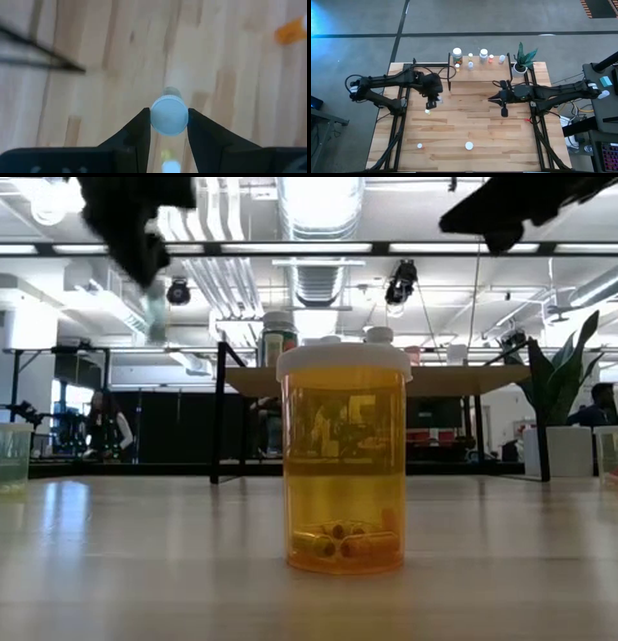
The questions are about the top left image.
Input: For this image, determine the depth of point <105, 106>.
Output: 28 cm.
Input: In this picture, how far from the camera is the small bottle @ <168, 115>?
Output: 10 cm.
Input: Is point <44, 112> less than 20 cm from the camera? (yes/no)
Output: No.
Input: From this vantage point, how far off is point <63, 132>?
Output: 28 cm.
